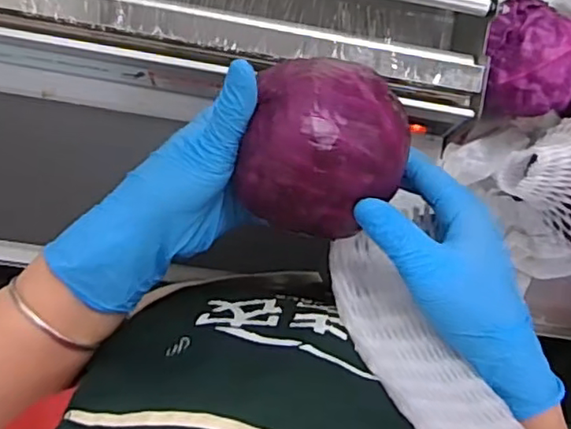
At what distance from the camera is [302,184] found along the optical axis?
13.31 inches

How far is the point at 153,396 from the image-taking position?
303mm

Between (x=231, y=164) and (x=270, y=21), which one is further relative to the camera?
(x=270, y=21)

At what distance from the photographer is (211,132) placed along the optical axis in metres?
0.352

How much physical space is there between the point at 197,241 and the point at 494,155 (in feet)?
1.060

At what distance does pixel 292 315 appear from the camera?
39.1 cm

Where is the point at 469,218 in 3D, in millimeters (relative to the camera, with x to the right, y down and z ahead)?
(115, 2, 379)

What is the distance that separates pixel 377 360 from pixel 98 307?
0.545 ft

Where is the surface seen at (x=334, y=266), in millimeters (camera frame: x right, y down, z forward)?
(33, 33, 404)

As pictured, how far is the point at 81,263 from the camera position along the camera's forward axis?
0.363 meters

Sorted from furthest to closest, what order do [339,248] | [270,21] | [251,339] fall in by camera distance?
[270,21] → [339,248] → [251,339]

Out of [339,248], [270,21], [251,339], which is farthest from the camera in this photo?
[270,21]

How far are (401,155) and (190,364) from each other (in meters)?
0.167

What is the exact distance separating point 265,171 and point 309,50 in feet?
0.527

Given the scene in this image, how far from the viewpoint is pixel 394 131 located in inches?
13.99

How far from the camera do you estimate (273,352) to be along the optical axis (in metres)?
0.342

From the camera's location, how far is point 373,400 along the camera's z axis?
33.0 centimetres

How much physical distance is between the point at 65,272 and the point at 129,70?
0.206m

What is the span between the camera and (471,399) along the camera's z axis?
13.52 inches

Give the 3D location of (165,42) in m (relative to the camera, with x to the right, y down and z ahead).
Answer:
(-0.087, -0.127, 0.464)

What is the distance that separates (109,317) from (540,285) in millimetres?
424

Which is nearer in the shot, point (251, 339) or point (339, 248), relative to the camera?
point (251, 339)
